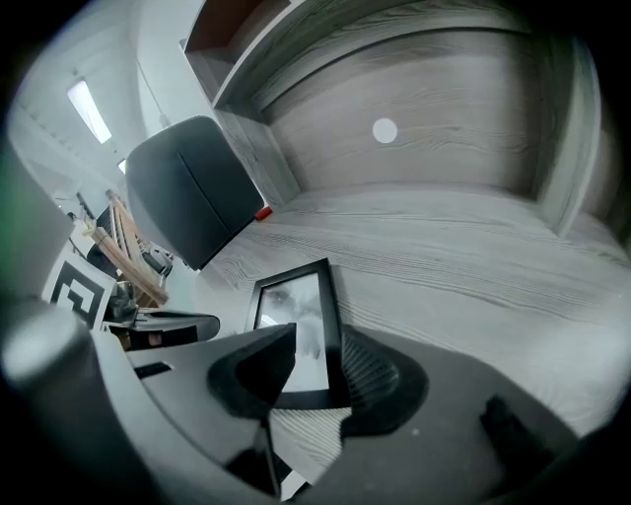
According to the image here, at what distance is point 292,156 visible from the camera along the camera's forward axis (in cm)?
40.0

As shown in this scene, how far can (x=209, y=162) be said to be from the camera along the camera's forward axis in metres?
0.364

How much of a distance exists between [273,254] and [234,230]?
365 millimetres

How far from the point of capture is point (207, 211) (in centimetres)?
41.4

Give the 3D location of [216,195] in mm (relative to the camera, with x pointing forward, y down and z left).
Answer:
(423, -191, 339)

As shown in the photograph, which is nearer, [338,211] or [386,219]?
[386,219]

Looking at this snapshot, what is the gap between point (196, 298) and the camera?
0.268m

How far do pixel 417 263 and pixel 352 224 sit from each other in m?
0.124

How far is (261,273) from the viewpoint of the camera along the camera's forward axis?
0.784 feet

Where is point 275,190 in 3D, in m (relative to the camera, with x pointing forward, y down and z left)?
(0.421, -0.188, 0.128)

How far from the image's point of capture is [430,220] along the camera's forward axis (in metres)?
0.180

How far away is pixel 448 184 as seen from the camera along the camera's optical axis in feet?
0.721

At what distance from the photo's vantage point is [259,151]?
355 millimetres

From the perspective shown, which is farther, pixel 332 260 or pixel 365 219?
pixel 365 219

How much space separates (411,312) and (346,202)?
0.248 metres

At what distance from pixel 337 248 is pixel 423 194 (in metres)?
0.191

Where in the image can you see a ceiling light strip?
(87, 110)

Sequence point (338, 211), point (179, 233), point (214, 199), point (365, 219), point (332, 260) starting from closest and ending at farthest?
point (332, 260), point (365, 219), point (338, 211), point (179, 233), point (214, 199)
